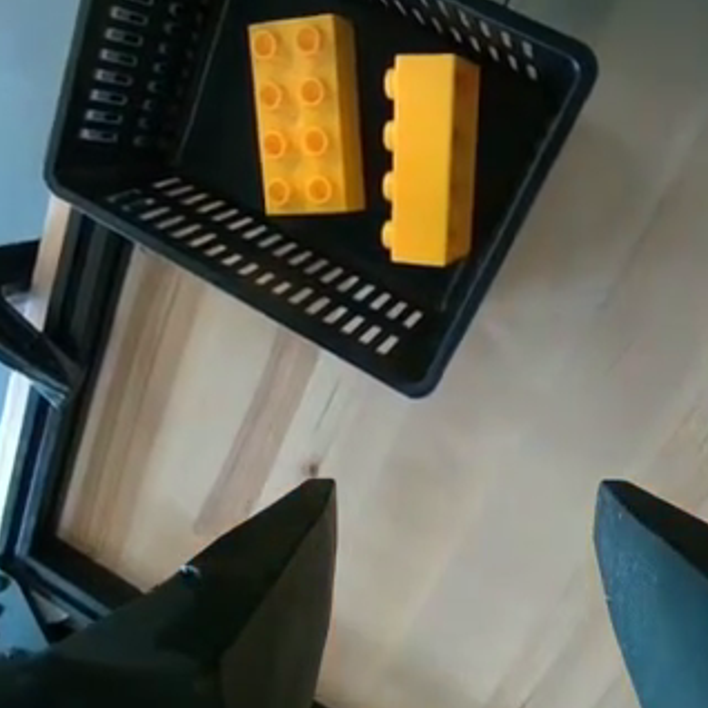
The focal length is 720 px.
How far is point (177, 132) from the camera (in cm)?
27.9
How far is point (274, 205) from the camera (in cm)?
25.9
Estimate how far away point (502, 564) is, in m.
0.30
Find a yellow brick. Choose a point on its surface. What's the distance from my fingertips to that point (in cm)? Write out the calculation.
Where the fingertips would meet: pixel (479, 518), depth ≈ 11.0 cm
Yellow brick: pixel (301, 47), depth ≈ 23.7 cm
Forward = object depth - fingertip depth = 23.7 - 11.0 = 12.7 cm
Right of the fingertips ≈ -4.7 cm
Down from the fingertips ≈ -13.3 cm
Total distance = sqrt(forward^2 + right^2 + down^2) = sqrt(12.7^2 + (-4.7)^2 + (-13.3)^2) = 19.0 cm
